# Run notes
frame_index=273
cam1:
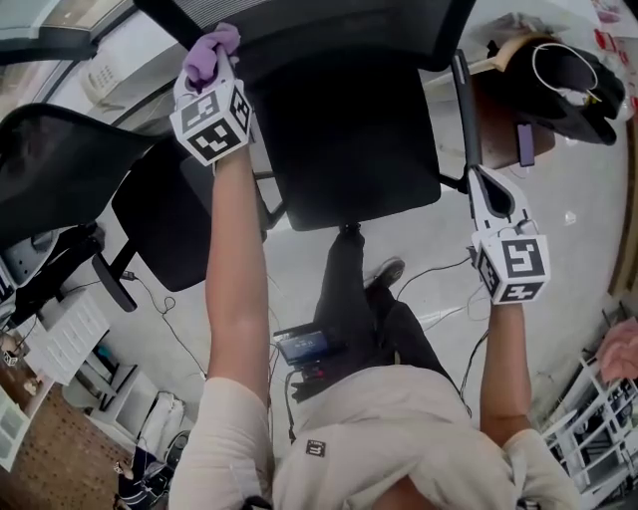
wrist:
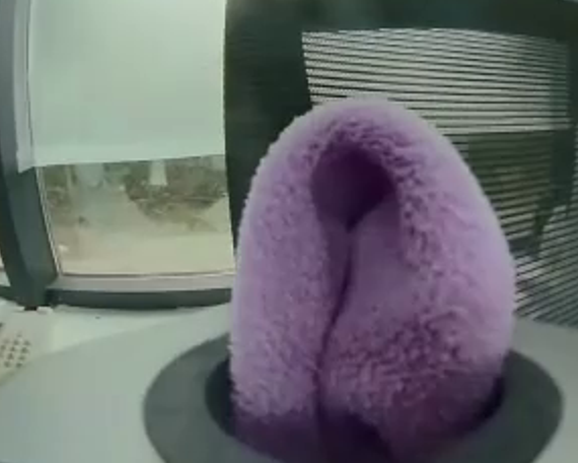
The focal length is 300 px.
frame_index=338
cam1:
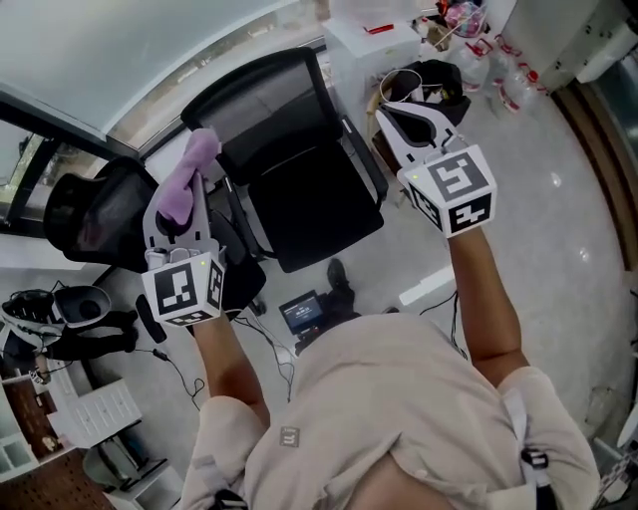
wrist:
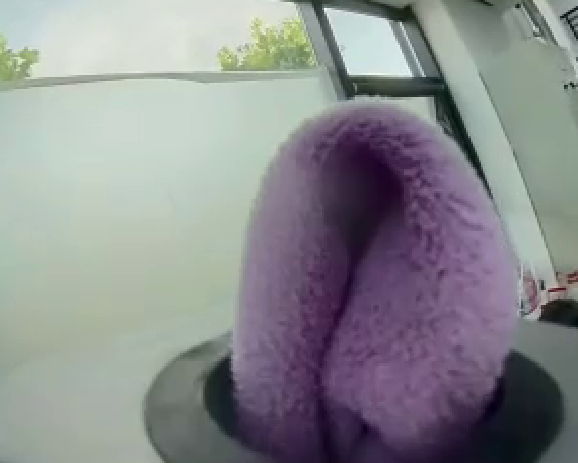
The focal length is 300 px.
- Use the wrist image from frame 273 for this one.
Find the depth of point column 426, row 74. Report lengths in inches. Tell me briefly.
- Depth: 5.8 in.
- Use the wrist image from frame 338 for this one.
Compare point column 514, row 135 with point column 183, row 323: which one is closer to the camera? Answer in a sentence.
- Point column 183, row 323 is closer to the camera.
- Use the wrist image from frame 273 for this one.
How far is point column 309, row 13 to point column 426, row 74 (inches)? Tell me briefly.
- Looks like 3.1 in.
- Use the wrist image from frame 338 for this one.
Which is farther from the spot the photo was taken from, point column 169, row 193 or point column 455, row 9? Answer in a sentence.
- Point column 455, row 9 is farther.
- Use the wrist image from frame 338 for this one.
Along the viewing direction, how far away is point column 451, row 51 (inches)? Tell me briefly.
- 66.8 in, roughly.
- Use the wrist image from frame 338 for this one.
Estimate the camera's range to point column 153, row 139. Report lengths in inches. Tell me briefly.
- Maybe 43.2 in.
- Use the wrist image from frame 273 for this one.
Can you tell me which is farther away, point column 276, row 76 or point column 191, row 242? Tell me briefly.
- Farther: point column 191, row 242
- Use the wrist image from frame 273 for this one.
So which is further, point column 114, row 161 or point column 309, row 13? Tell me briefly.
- Farther: point column 114, row 161
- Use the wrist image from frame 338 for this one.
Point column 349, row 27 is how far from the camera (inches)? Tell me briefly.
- Roughly 66.7 in.
